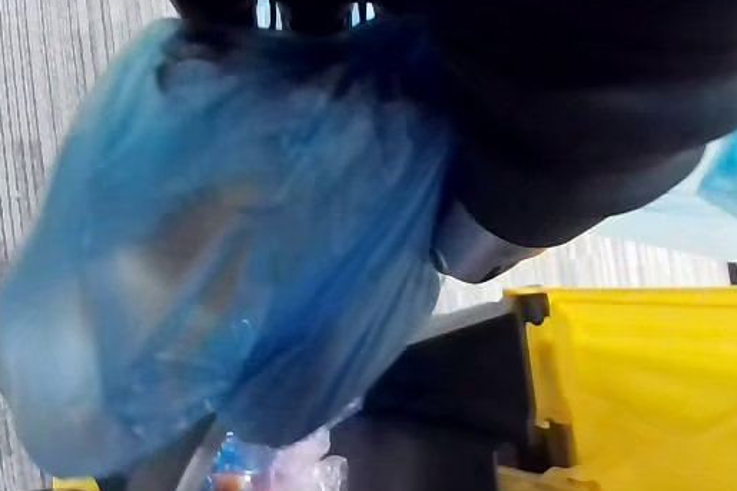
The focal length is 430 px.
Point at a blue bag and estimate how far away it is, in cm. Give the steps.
Pixel: (223, 261)
Endpoints: (25, 249), (428, 249)
Size in pixels = 428 − 25 = 403 px
Physical size ≈ 7.8 cm
Depth = focal length × physical size / size in pixels = 430 × 7.8 / 403 = 8.3 cm
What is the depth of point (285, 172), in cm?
7.6
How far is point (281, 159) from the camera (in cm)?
7.6
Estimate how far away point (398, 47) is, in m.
0.081
